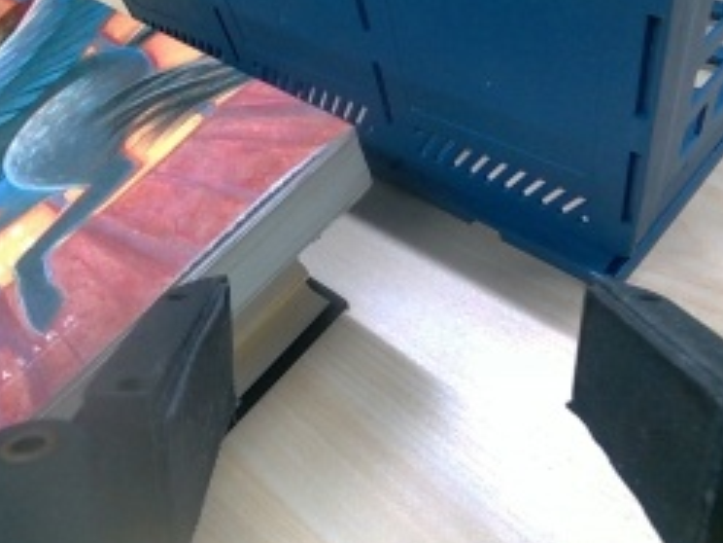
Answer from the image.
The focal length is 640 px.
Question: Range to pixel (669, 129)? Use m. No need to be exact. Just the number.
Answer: 0.15

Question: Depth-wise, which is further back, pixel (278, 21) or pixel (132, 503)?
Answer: pixel (278, 21)

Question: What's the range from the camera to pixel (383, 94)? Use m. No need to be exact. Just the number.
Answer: 0.20

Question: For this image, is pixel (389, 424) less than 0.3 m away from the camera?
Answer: Yes.

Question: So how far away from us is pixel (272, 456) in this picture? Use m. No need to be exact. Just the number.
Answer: 0.17

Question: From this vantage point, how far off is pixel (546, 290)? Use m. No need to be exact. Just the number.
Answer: 0.19

